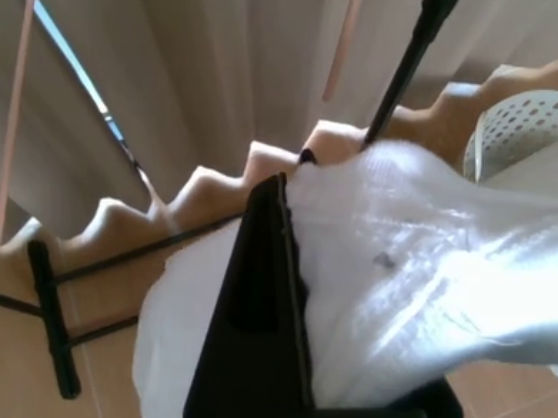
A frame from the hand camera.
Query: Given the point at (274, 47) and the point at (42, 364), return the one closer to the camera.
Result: the point at (274, 47)
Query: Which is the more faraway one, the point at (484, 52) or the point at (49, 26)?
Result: the point at (484, 52)
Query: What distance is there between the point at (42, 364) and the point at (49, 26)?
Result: 0.861 metres
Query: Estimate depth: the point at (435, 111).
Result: 1.375 metres
